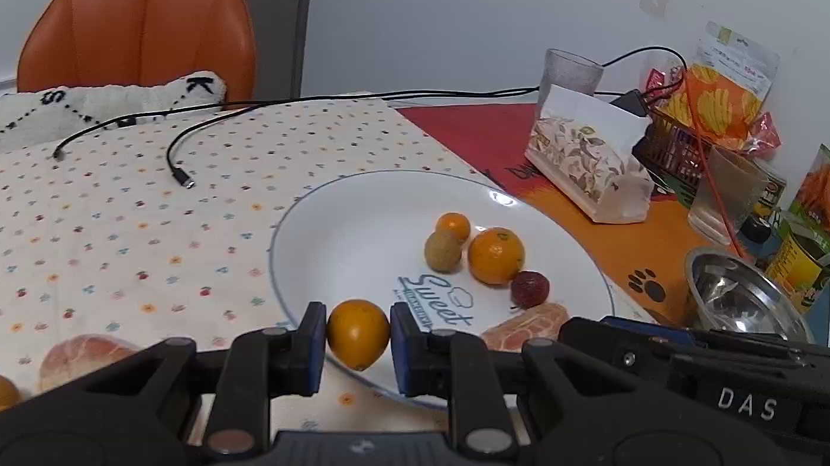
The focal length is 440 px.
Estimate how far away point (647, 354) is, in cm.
12.4
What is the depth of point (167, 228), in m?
0.296
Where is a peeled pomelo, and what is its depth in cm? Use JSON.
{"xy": [81, 354], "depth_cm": 17.6}
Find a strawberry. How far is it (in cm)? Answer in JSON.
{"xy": [529, 289], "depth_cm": 25.6}
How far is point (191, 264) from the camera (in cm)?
27.1
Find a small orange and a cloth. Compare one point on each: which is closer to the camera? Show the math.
Small orange: pixel (357, 333), depth: about 14.3 cm
Cloth: pixel (69, 227), depth: about 28.0 cm
Comparison: 14.3 < 28.0
Closer: small orange
